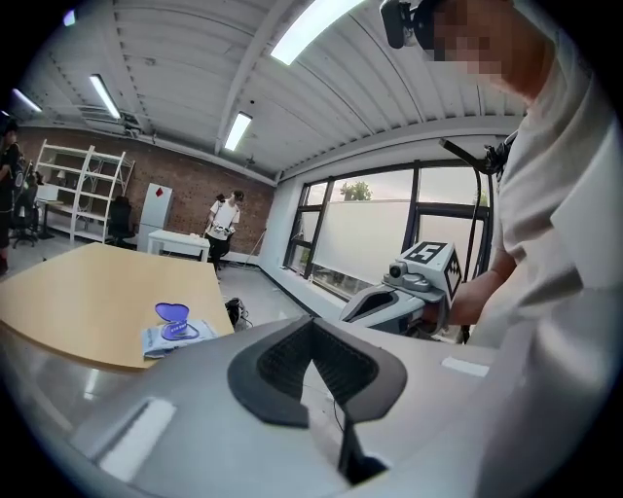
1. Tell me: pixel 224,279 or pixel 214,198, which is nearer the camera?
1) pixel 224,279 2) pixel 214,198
1
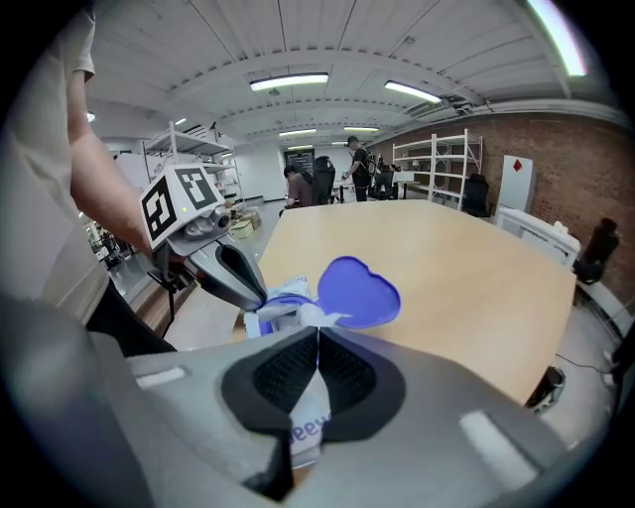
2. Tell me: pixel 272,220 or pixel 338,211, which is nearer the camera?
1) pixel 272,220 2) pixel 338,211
2
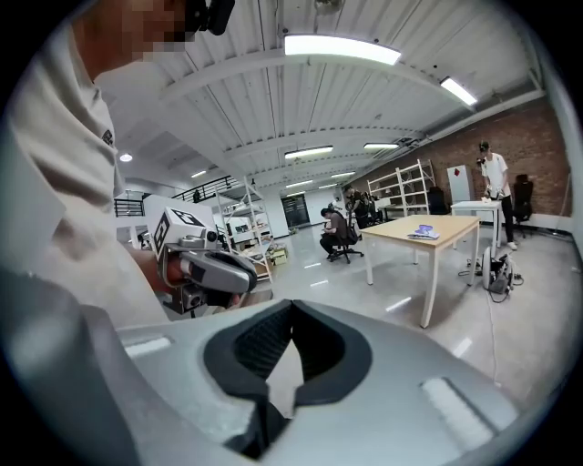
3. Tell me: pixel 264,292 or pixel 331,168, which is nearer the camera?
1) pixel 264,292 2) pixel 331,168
1
